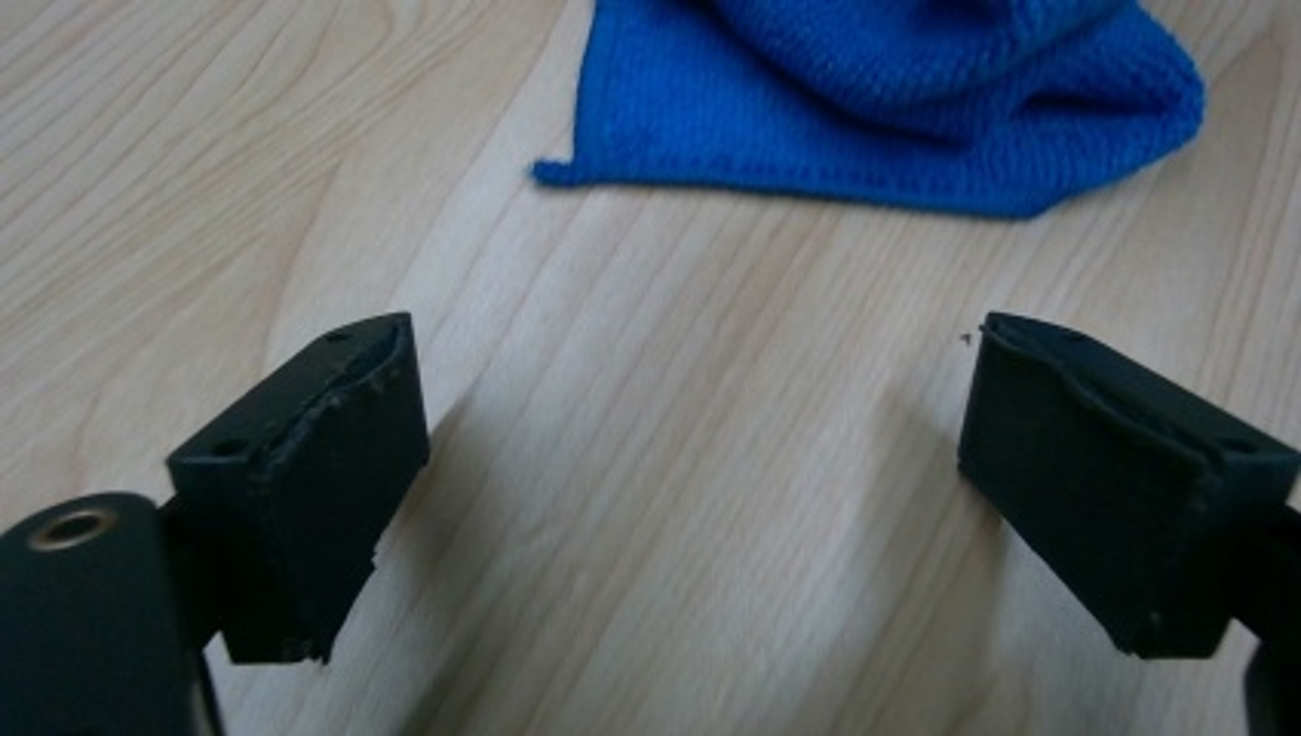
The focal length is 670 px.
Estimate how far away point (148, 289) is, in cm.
11.1
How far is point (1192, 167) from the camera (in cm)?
12.4
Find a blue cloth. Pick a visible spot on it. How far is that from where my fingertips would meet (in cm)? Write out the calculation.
Where the fingertips would meet: pixel (710, 380), depth: about 11.2 cm
Blue cloth: pixel (958, 105), depth: about 11.5 cm
Forward = object depth - fingertip depth = 11.5 - 11.2 = 0.3 cm
Right of the fingertips: about 4.4 cm
Down from the fingertips: about -4.8 cm
Straight-line distance = sqrt(forward^2 + right^2 + down^2) = sqrt(0.3^2 + 4.4^2 + (-4.8)^2) = 6.5 cm
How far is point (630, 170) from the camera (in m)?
0.120
